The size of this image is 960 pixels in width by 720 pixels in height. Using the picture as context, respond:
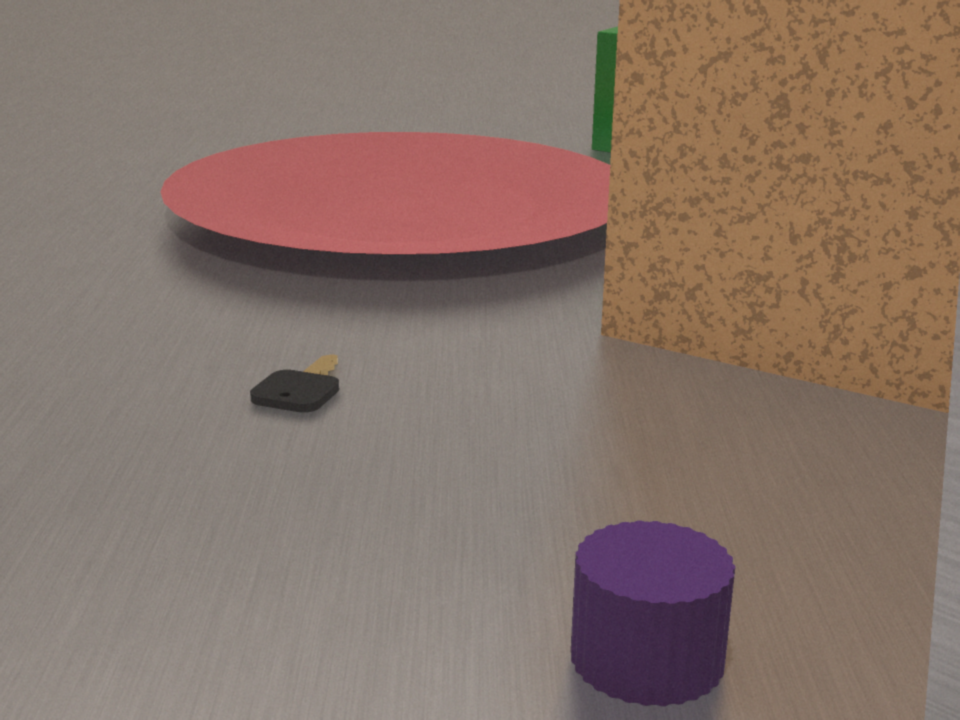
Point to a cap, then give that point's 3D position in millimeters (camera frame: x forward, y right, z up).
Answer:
(651, 612), at (310, 41, -60)

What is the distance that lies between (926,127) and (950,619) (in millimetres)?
285

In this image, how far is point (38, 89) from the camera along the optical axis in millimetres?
1037

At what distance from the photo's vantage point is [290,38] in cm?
130.7

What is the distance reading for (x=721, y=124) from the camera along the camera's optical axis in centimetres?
49.6

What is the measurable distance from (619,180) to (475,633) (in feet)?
0.78

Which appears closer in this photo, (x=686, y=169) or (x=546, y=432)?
(x=546, y=432)

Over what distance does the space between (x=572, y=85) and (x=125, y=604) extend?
0.81 m

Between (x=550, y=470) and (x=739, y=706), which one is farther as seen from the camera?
(x=550, y=470)

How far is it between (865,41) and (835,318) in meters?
0.10

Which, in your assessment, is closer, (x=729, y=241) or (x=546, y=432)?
(x=546, y=432)

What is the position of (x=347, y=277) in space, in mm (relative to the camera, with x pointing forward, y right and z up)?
(619, -63, 39)

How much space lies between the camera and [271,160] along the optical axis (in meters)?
0.78

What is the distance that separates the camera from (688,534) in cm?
33.9

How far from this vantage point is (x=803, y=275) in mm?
498

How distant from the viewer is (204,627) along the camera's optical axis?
0.35m

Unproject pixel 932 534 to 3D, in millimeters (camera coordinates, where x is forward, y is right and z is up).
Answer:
(401, 140, -54)

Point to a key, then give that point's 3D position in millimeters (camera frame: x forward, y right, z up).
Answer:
(298,387), at (488, -68, -10)

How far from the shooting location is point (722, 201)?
1.659 ft
